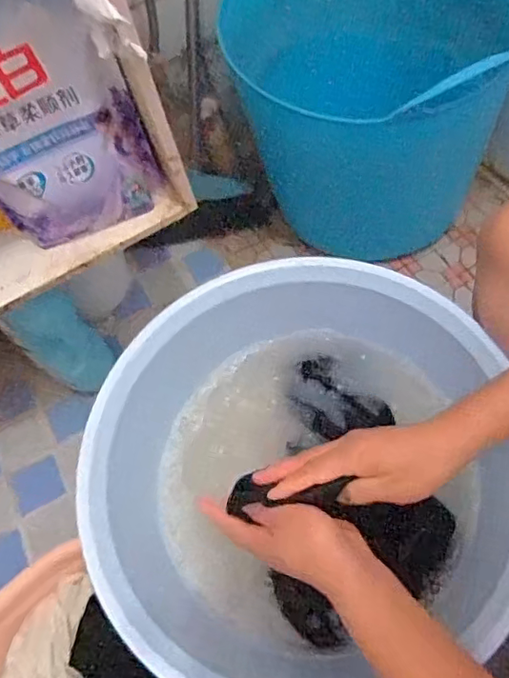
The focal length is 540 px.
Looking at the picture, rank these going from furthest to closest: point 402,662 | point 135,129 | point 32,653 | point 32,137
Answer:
1. point 32,653
2. point 135,129
3. point 32,137
4. point 402,662

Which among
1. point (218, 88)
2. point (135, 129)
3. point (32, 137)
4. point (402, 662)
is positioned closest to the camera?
point (402, 662)

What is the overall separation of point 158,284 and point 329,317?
46.5cm

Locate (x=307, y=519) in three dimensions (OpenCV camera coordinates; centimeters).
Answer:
(4.1, 13.5, 41.4)

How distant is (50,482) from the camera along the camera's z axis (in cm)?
81.4

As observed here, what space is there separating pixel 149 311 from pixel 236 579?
1.761 ft

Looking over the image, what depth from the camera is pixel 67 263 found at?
0.56 meters

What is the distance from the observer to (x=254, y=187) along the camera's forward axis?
946 mm

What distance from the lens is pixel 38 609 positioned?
0.66m

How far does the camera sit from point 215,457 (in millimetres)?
582

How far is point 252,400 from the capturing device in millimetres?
598

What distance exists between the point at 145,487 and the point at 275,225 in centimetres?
53.0

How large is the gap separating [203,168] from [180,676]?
747 millimetres

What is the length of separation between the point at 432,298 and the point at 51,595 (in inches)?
21.69

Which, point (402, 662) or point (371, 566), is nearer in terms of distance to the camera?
point (402, 662)

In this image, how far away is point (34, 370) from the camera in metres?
0.88

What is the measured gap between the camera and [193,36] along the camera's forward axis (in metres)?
0.87

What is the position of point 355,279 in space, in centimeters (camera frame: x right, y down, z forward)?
(10.6, -6.3, 55.6)

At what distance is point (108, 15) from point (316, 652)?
52.8 cm

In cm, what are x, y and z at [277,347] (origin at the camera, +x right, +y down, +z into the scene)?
(2.8, 0.8, 61.8)

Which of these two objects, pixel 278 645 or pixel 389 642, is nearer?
pixel 389 642

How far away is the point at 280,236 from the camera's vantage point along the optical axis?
986mm

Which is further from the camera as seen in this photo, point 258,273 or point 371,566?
point 258,273
